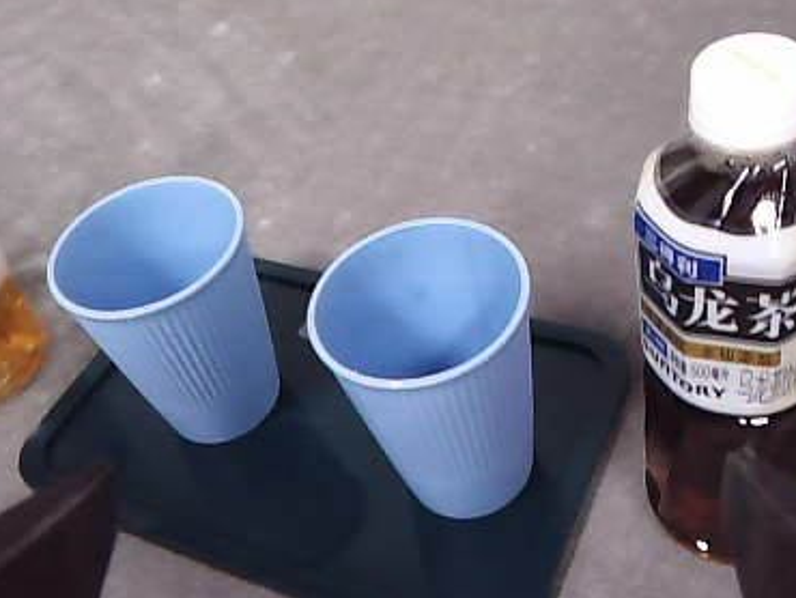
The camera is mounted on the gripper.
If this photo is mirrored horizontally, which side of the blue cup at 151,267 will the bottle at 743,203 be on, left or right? Left
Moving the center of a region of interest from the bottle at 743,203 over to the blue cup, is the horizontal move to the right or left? Left
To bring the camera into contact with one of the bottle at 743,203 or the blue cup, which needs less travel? The bottle
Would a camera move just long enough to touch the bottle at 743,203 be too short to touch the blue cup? Yes
